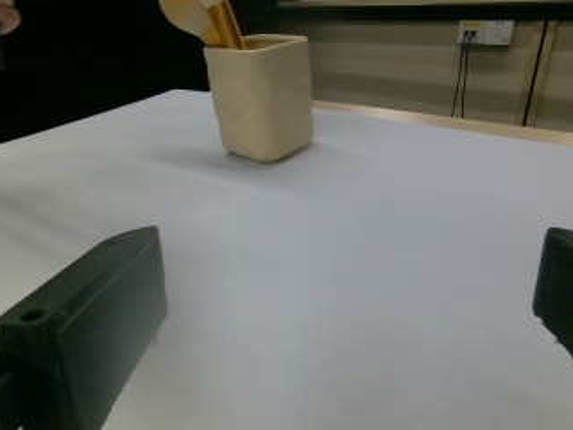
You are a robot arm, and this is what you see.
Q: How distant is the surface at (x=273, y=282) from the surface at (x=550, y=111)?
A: 56.2 inches.
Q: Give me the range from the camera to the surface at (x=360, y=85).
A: 62.8 inches.
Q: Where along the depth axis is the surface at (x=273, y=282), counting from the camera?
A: 9.6 inches.
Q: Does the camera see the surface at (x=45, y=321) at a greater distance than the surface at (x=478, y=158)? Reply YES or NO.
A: NO.
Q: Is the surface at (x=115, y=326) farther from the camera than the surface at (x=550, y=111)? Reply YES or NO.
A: NO.
